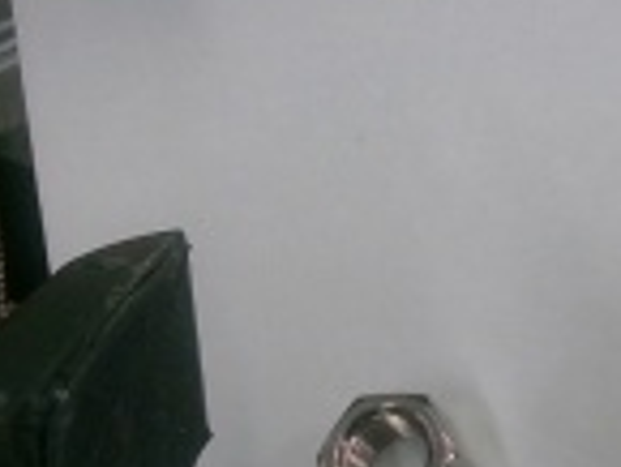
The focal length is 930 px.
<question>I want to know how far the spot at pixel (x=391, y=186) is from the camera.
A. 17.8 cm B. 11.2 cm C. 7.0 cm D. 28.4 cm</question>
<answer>A</answer>
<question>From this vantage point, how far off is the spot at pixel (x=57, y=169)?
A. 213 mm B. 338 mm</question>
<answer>A</answer>
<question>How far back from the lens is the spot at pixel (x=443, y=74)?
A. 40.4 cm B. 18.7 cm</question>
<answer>B</answer>
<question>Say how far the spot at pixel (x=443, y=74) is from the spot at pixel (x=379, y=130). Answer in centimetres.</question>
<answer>1.7 cm.</answer>
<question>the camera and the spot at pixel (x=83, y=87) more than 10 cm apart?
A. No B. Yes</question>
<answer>B</answer>
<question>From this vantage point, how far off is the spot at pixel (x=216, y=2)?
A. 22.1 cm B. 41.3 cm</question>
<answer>A</answer>
